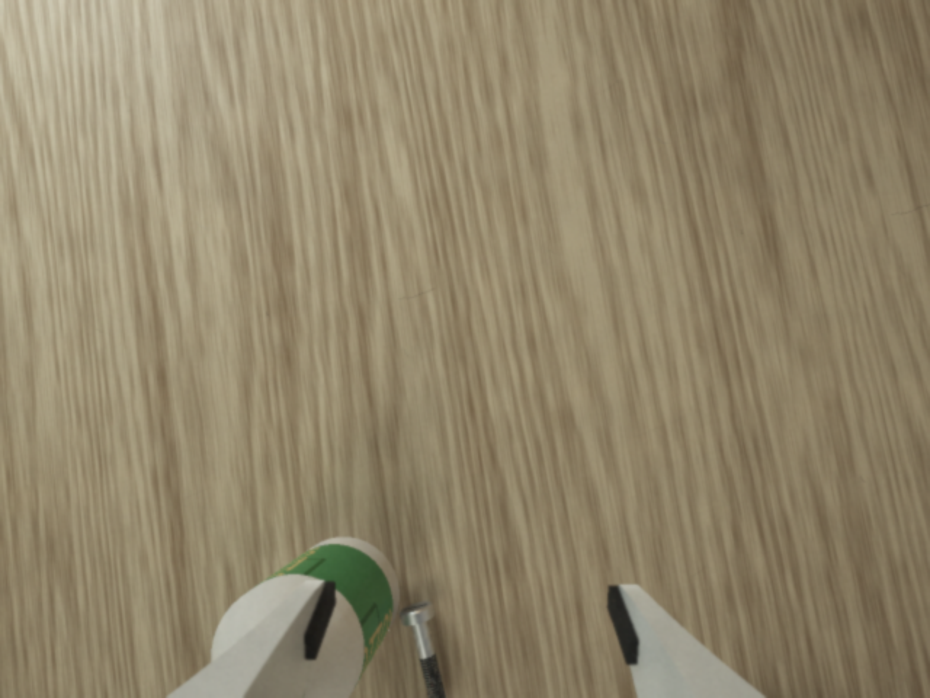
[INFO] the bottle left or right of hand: left
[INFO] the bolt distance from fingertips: 156 mm
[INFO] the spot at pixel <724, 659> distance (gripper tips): 193 mm
